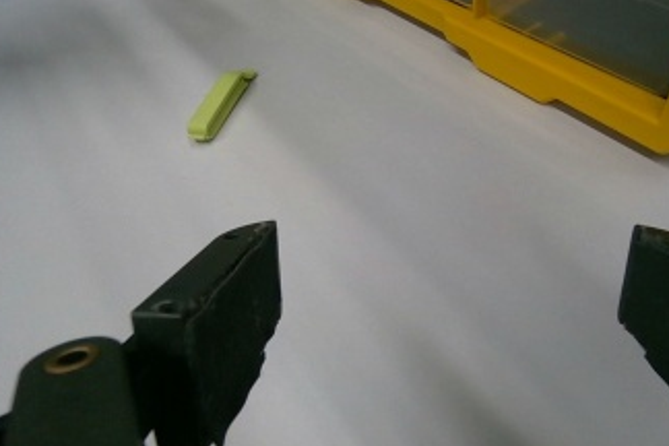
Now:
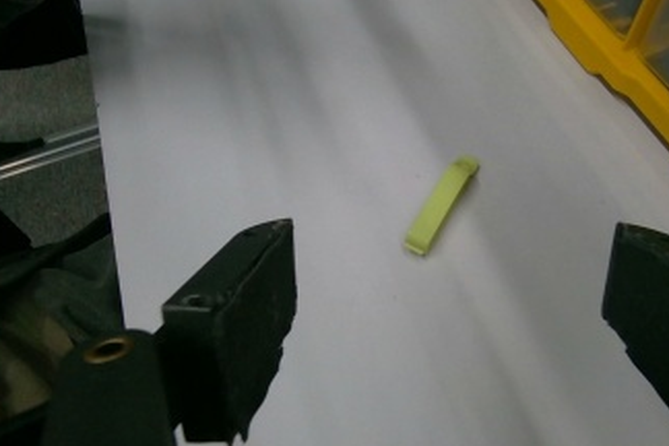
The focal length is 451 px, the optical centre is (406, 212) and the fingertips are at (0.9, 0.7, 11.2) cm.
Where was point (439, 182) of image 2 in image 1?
[215, 87]
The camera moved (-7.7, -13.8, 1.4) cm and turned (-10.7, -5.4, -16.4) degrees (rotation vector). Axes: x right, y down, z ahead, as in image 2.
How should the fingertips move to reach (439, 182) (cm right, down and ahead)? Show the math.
Match in image 1: (215, 87)
Lens distortion: small
Corrected for the turn = (215, 87) rotated by (10.7, 5.4, 16.4) degrees = (306, -50)
Parallax in y = -50 − 182 = -232 px
Pixels from centre = -50 − 212 = -262 px
Depth = (focal length × move down − pixels from centre × move ahead) / parallax = (451 × (-13.8) − (-262) × 1.4) / (-232) = (-6223.8 − (-366.8)) / (-232) = -5857 / (-232) = 25.2 cm
Right of the camera = (x − centre x) × depth / focal length = (439 − 406) × 25.2 / 451 = 1.8 cm
Down from the camera = (y − centre y) × depth / focal length = (182 − 212) × 25.2 / 451 = -1.7 cm
Offset = (right, down, depth) − fingertips = (1.8, -1.7, 25.2) − (0.9, 0.7, 11.2) = (0.9, -2.4, 14.0) cm
Is that point where the fingertips would close? no
